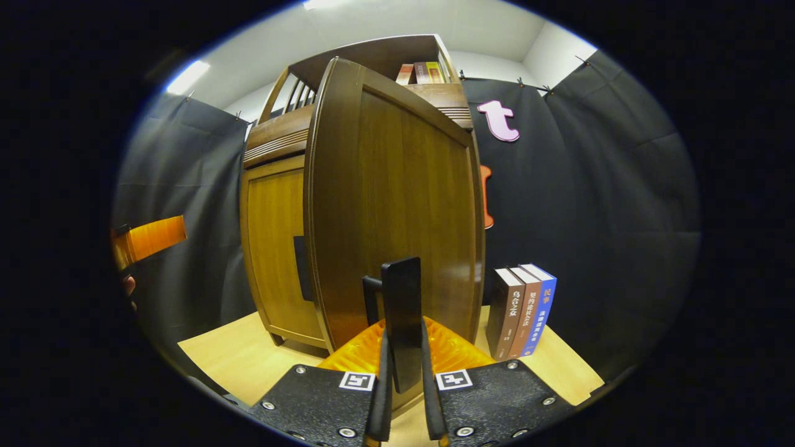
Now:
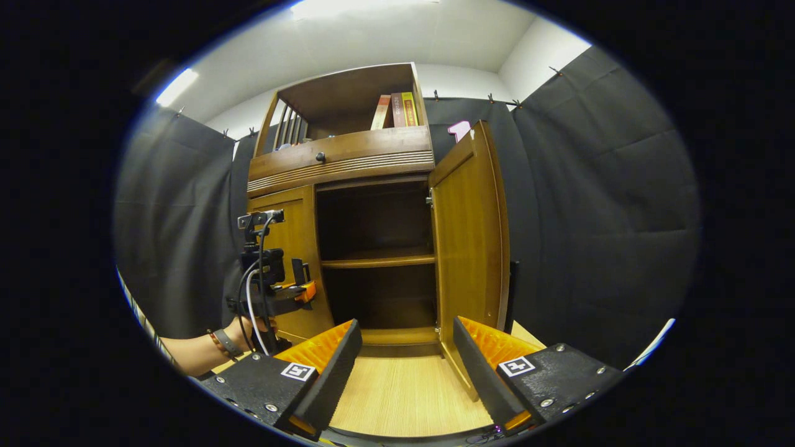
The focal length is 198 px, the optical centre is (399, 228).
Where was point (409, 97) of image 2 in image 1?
[435, 65]
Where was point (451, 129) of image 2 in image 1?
[481, 107]
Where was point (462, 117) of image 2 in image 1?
[492, 97]
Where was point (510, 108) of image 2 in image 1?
[542, 93]
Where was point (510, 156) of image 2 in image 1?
[545, 141]
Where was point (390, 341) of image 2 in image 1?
hidden
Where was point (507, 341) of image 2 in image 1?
on the gripper
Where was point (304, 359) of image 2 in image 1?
on the gripper
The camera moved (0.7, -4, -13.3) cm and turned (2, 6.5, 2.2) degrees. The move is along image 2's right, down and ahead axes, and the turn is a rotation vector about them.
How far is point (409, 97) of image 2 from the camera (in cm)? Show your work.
Same point in image 1: (435, 65)
Lens distortion: too large to triangulate
Depth by eye ≈ 61.8 cm
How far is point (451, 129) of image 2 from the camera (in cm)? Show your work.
Same point in image 1: (481, 107)
Lens distortion: too large to triangulate
Depth by eye ≈ 95.1 cm
